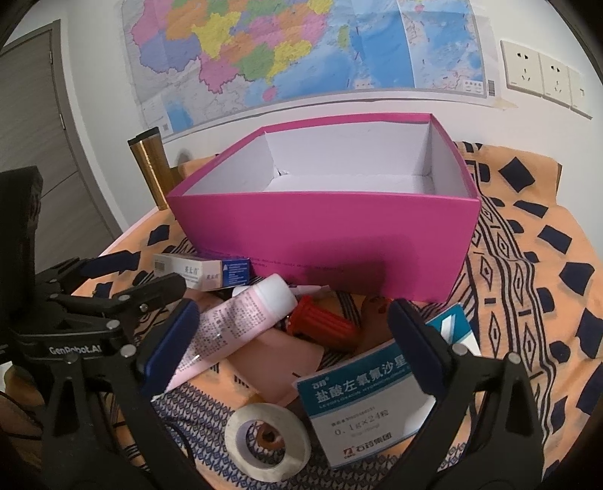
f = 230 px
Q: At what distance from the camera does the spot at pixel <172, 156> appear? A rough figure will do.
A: 638 mm
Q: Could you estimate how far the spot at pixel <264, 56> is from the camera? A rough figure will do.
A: 349 mm
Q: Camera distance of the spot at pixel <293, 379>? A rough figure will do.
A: 144 mm
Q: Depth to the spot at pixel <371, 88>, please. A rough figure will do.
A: 318 mm
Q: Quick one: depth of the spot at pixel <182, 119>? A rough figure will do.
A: 529 mm
